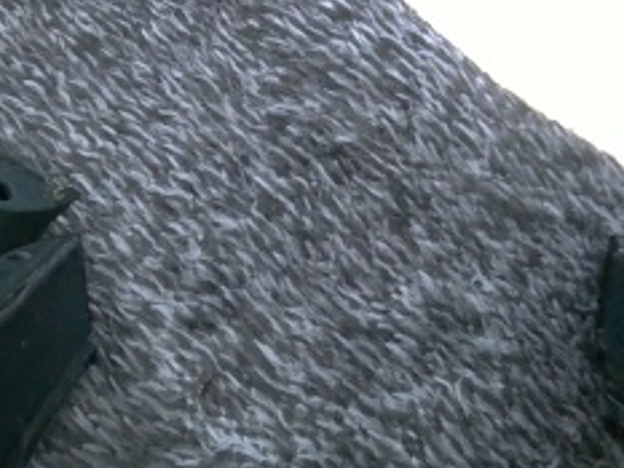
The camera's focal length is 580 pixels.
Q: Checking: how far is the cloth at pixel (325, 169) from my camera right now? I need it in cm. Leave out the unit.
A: 9.9
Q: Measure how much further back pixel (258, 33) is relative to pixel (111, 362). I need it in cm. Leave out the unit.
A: 2.4
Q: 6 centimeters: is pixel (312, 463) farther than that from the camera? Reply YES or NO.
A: YES
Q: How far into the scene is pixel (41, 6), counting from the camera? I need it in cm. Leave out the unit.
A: 10.9
